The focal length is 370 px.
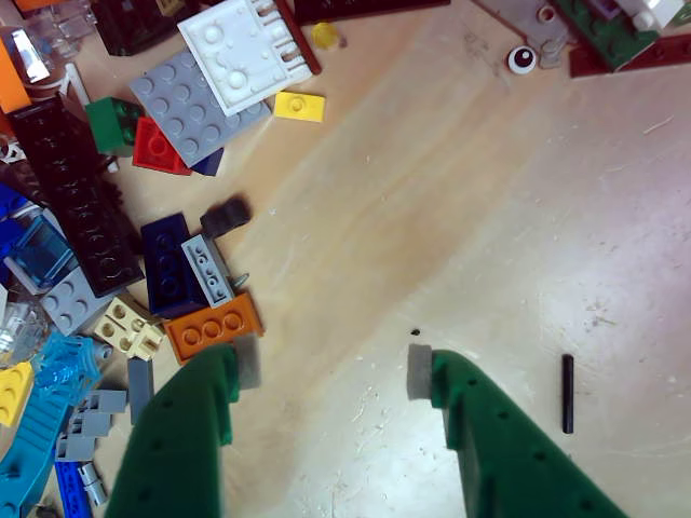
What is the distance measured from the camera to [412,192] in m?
0.166

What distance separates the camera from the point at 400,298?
170 mm

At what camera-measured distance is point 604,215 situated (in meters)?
0.155

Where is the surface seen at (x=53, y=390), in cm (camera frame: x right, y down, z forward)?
(-13.7, 6.0, 17.6)

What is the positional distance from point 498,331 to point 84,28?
0.232 m

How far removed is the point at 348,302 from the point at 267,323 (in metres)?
0.041

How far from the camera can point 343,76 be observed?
0.541 ft

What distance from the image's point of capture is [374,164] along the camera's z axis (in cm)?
16.7

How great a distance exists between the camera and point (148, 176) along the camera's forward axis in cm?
18.2

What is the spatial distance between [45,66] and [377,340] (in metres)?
0.198

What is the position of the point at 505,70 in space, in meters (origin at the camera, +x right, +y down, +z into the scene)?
(0.067, -0.080, 0.156)

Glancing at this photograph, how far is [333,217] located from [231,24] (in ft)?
0.292

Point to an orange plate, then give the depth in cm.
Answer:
[209, 327], 17.1 cm

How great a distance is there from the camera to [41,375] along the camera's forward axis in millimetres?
176

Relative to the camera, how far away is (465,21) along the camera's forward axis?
15.6cm
